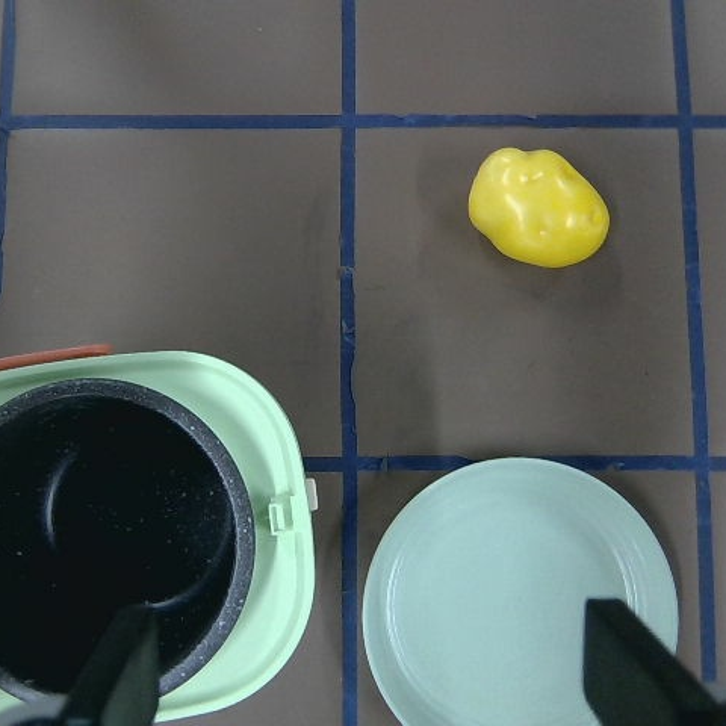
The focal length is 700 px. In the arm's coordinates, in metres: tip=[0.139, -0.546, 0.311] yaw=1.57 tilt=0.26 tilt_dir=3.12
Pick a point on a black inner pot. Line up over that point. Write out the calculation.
Black inner pot: at (93, 528)
Spot straight below the gripper: (332, 517)
Error right in the image ≈ -0.137 m
Error up in the image ≈ 0.002 m
Image right, in the arm's axes = (cos(yaw), sin(yaw)) = (cos(1.57), sin(1.57)) = (0.001, 1.000)
Image up, in the arm's axes = (-sin(yaw), cos(yaw)) = (-1.000, 0.001)
Move = error right × image right + error up × image up = -0.137 × (0.001, 1.000) + 0.002 × (-1.000, 0.001) = (-0.002, -0.137) m
New position = tip + move = (0.139, -0.546) + (-0.002, -0.137) = (0.137, -0.683) m
Distance to move = √((-0.002)² + (-0.137)²) = 0.137 m
Lined up before moving (within 0.02 m)? 0.137 ≥ 0.02, so no
